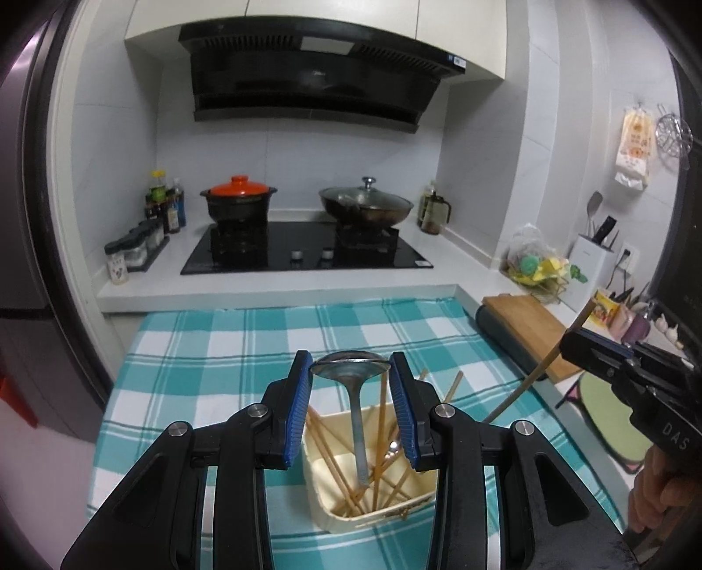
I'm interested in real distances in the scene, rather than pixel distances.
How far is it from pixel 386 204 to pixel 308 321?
432 mm

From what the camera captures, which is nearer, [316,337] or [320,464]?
[320,464]

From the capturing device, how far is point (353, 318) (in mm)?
643

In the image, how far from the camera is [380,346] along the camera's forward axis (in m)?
0.57

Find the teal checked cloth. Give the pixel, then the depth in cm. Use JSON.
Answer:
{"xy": [220, 351], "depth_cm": 49.5}

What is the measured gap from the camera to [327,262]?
763 mm

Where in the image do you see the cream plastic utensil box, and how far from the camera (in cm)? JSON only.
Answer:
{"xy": [372, 517], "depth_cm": 19.1}

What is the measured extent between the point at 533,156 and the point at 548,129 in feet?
0.47

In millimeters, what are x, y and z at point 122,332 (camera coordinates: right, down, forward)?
(-635, 117, 557)

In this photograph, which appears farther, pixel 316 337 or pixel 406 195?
pixel 406 195

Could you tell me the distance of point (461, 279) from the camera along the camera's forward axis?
785mm

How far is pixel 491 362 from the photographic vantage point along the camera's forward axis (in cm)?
55.6

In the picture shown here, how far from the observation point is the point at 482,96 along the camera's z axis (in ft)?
2.50

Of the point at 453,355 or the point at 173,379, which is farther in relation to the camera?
the point at 453,355

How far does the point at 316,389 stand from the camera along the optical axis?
45.5 centimetres

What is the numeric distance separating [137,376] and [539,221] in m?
1.29

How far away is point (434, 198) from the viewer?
3.582 ft

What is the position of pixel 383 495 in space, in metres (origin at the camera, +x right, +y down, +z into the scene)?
(0.046, 0.273, 0.283)

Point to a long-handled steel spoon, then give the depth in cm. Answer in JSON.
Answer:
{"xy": [351, 368], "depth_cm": 10.3}

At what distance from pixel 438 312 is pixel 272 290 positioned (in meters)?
0.43
